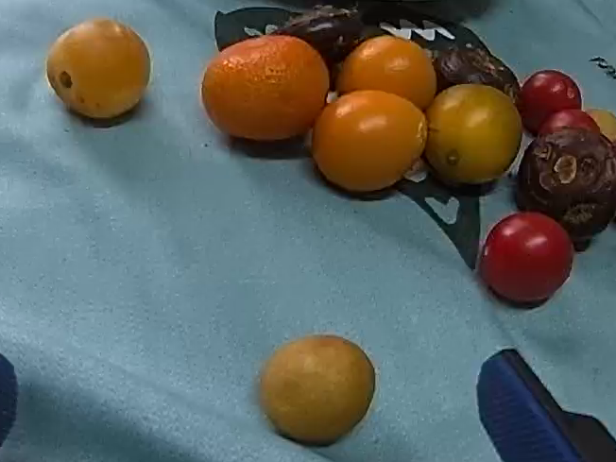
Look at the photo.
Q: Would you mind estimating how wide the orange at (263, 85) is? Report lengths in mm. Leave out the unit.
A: 43
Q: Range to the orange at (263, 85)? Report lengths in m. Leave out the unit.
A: 0.189
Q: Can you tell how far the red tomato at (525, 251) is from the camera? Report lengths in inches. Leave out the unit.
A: 6.4
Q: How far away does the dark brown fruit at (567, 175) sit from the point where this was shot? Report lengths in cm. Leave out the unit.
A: 18.7
